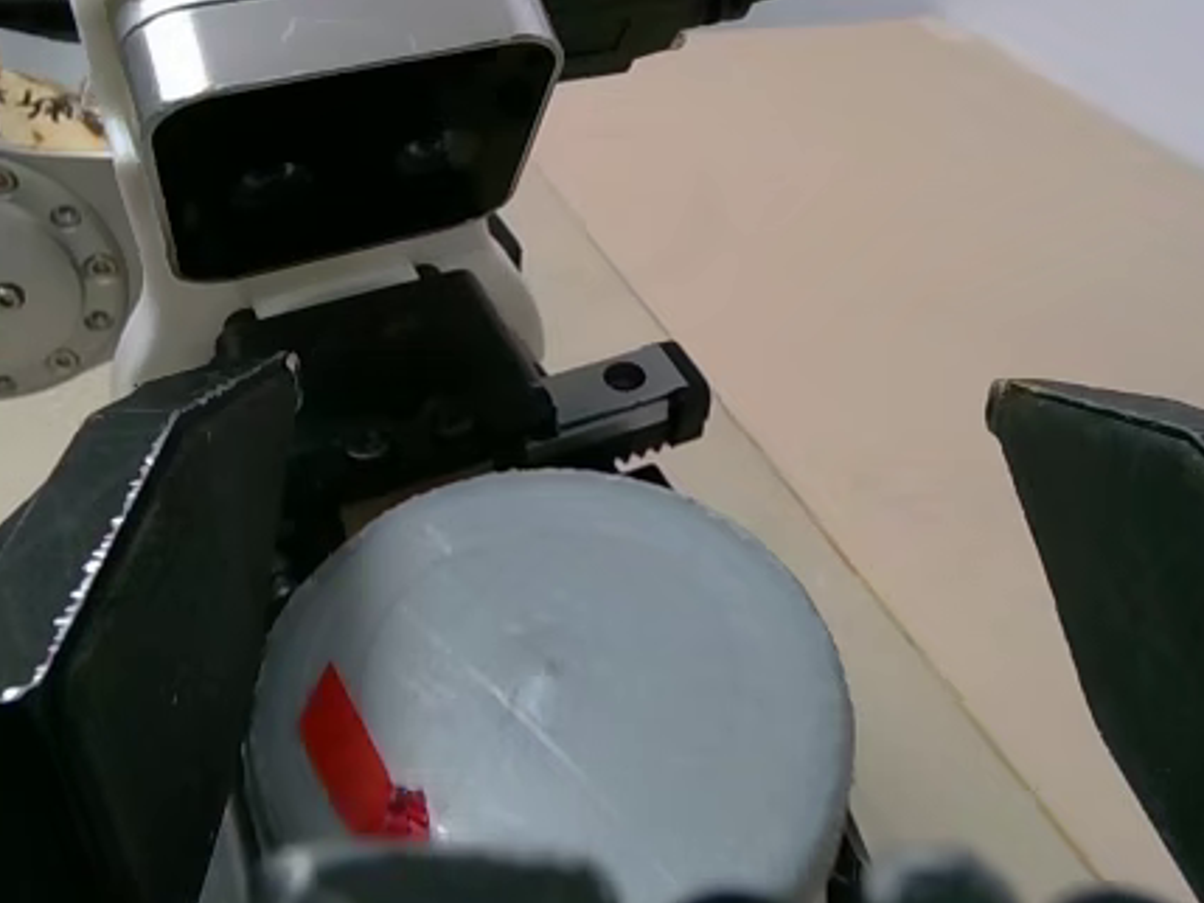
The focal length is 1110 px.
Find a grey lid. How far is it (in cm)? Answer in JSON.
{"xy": [576, 660], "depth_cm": 8.6}
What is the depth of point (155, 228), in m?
0.115
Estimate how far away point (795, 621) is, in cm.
9.1
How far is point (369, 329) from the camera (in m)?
0.137
